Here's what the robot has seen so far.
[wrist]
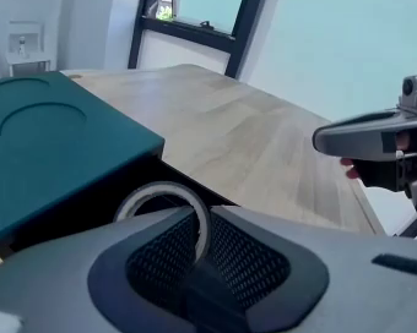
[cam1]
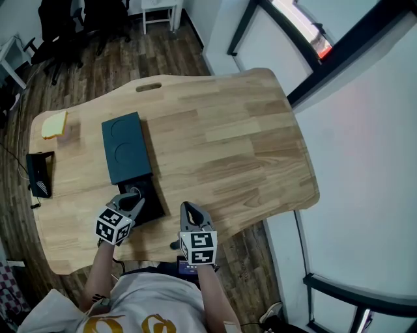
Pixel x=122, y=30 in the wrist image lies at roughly 1104 mm from the camera.
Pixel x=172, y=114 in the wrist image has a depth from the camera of 365 mm.
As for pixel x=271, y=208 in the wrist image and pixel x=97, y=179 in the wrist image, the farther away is pixel x=271, y=208 in the wrist image.
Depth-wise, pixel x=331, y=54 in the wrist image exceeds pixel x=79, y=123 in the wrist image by 664 mm.
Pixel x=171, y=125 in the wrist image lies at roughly 331 mm from the camera.
